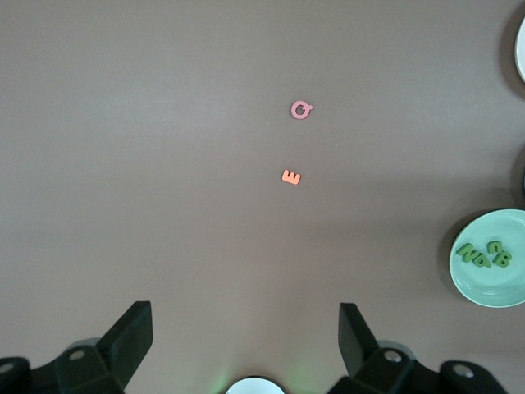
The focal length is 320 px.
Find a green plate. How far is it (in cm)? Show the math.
Location: (490, 285)
Endpoints: (487, 214), (487, 305)
Apparent size = 305 - 214 = 91 px
Actual size ≈ 18.5 cm
Distance = focal length · actual size / apparent size = 320 · 18.5 / 91 = 65.1 cm
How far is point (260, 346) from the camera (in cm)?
69.5
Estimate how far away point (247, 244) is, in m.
0.65
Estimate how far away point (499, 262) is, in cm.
61.5
